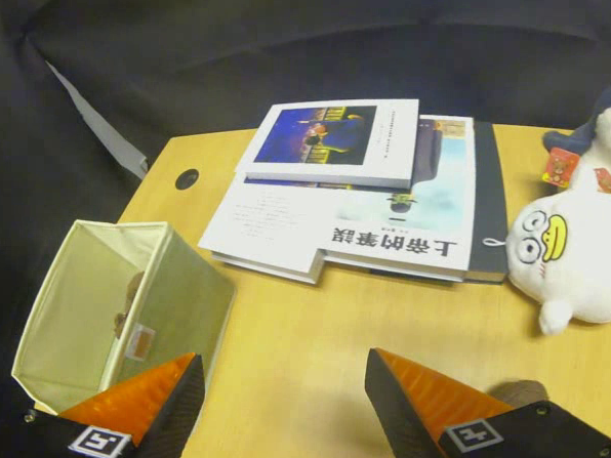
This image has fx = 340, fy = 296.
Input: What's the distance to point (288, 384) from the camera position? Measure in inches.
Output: Approximately 14.2 inches.
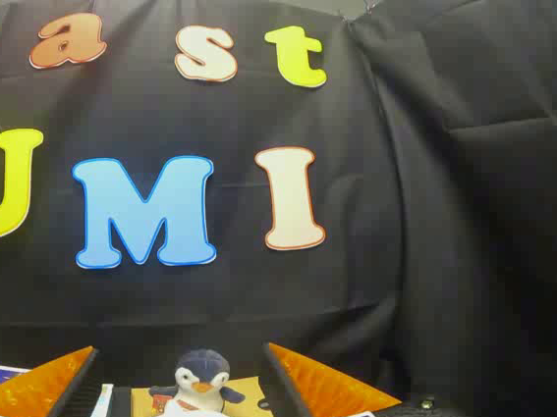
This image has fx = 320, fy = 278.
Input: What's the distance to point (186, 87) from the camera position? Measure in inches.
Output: Approximately 30.7 inches.
